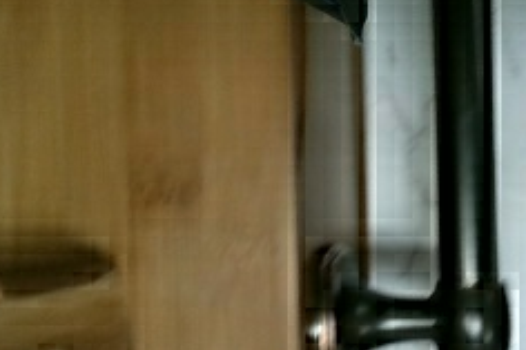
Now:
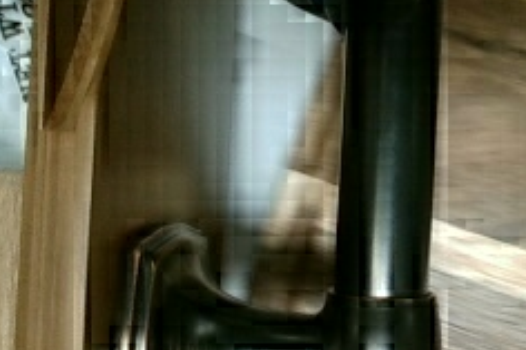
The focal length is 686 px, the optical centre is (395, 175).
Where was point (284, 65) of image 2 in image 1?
out of view
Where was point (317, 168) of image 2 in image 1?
out of view
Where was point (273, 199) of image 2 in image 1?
out of view
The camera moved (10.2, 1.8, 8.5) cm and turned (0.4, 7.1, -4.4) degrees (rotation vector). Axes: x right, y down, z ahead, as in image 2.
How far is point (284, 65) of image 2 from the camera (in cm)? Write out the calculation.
Same point in image 1: out of view, so can't triangulate
Depth ~ 22.9 cm
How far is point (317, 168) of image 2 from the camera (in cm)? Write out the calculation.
Same point in image 1: out of view, so can't triangulate
Depth ~ 21.4 cm
